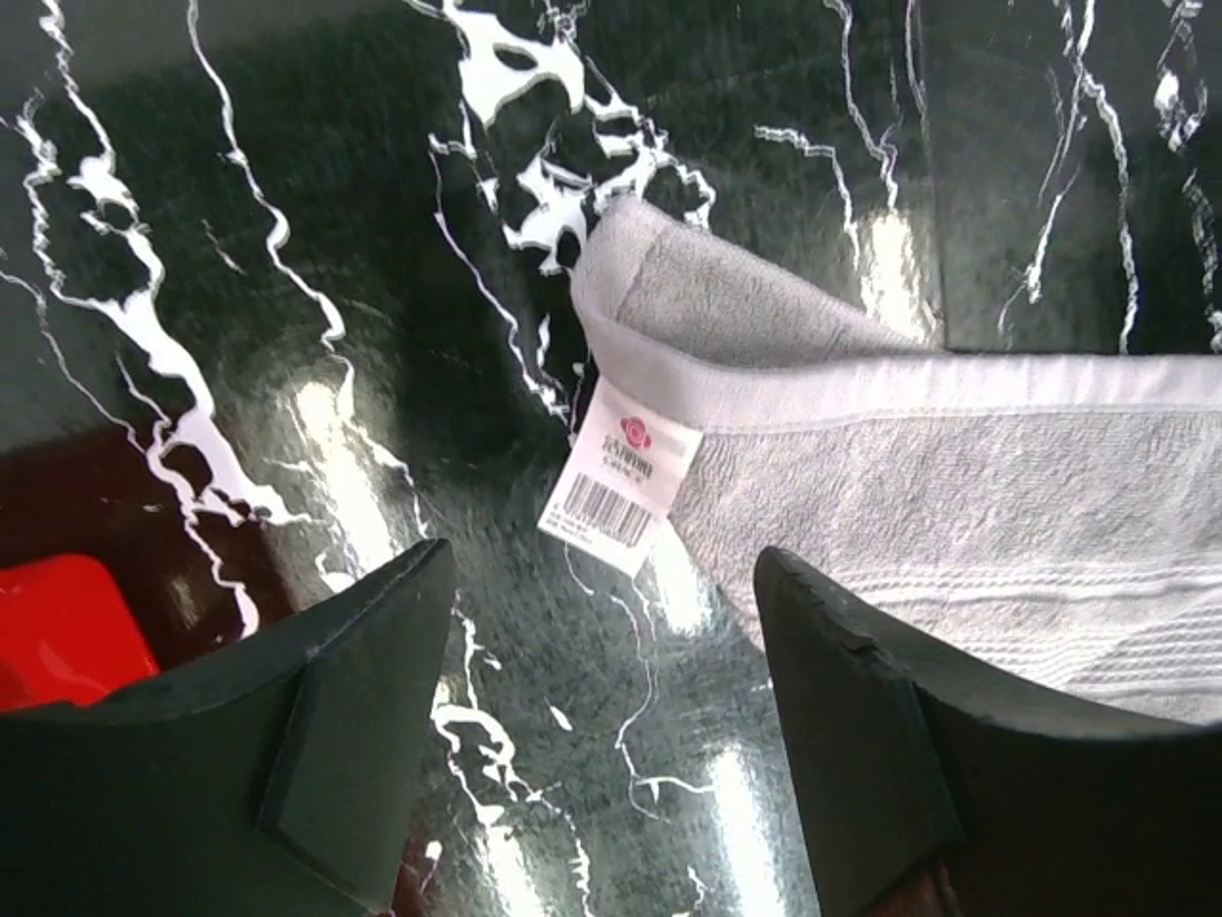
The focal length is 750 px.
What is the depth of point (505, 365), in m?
0.186
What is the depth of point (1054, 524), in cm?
22.6
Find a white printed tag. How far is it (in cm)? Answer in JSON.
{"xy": [625, 469], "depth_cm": 20.0}
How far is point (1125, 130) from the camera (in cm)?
19.5
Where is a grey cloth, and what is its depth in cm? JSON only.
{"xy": [1024, 505], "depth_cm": 22.4}
